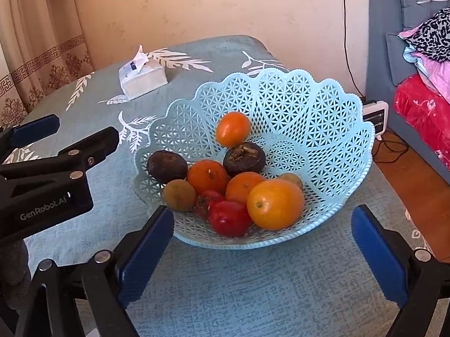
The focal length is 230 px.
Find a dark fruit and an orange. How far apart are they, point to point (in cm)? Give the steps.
Dark fruit: pixel (167, 166), depth ≈ 19.1 cm
Orange: pixel (276, 202), depth ≈ 14.3 cm
Offset in the image plane ≈ 9.3 cm
Depth offset = 19.1 − 14.3 = 4.8 cm
Straight-line distance = √(offset in the image plane² + depth offset²) = √(9.3² + 4.8²) = 10.5 cm
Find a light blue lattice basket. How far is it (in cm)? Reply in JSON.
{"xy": [310, 129], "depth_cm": 24.7}
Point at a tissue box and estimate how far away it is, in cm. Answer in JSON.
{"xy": [140, 76], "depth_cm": 39.9}
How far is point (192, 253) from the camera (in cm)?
17.1
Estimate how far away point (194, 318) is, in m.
0.123
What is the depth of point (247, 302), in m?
0.132
